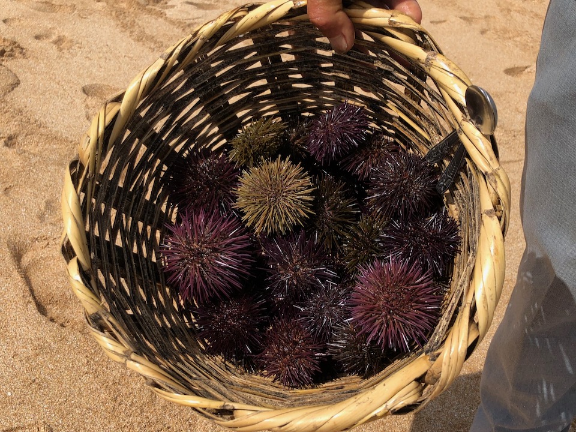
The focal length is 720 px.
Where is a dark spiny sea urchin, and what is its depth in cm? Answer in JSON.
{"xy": [395, 305], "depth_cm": 64.4}
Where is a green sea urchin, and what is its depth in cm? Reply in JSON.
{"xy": [275, 197], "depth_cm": 69.1}
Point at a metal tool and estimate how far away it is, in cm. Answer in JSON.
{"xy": [479, 120], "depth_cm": 59.5}
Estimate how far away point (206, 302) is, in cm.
70.6
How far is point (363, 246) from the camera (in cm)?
71.9
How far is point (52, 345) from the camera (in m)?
0.811
